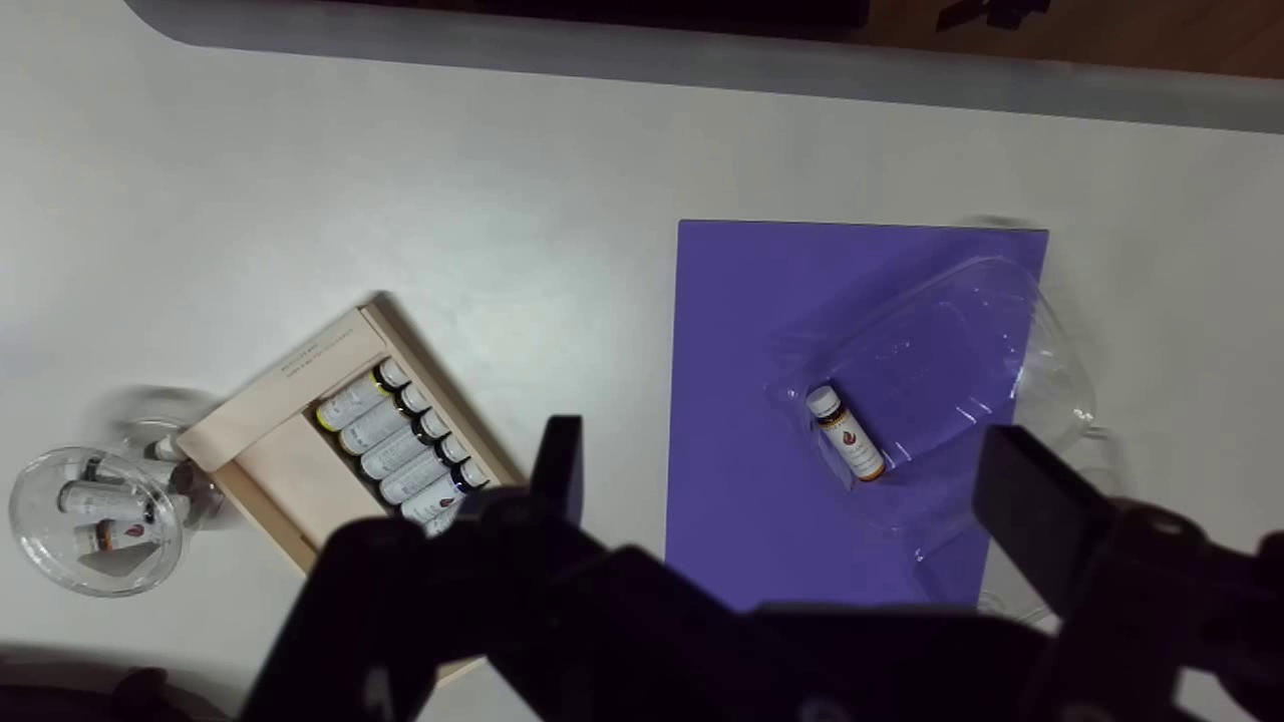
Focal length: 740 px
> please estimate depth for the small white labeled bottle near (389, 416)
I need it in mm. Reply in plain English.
The distance from the camera to the small white labeled bottle near (389, 416) comes out to 543 mm.
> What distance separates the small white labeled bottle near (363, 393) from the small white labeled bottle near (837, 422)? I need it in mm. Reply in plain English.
Measured in 3D, the distance from the small white labeled bottle near (363, 393) to the small white labeled bottle near (837, 422) is 343 mm.
